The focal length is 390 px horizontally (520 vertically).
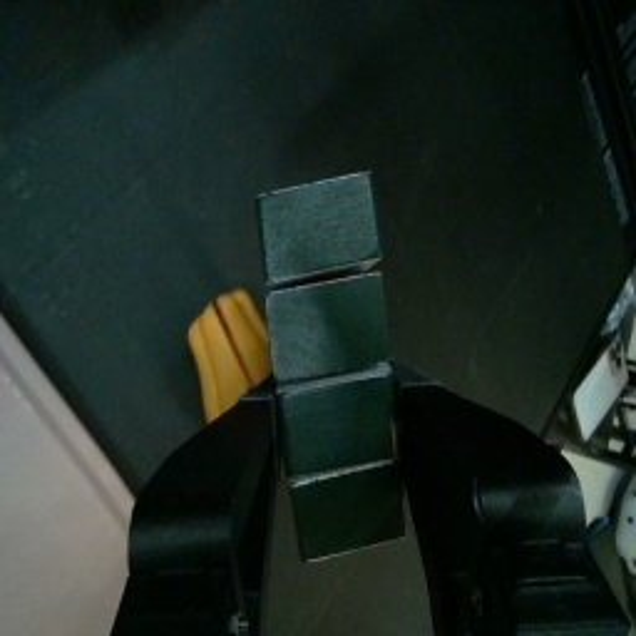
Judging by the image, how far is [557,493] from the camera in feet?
0.238

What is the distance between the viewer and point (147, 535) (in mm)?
70

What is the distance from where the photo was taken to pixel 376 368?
116 mm

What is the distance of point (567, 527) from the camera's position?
0.072 meters

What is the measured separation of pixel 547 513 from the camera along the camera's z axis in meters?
0.072

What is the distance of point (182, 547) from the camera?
0.069 m

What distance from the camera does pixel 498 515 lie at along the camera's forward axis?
72mm

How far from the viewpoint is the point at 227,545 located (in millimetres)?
69
